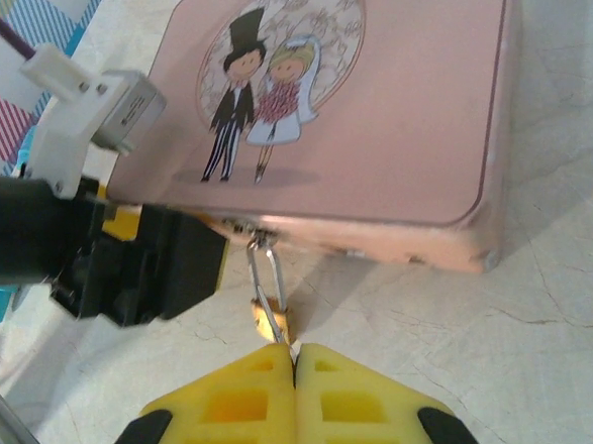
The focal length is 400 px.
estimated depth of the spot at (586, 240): 20.1 centimetres
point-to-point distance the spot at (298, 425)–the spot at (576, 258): 19.8 centimetres
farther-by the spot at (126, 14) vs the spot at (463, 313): 33.1 centimetres
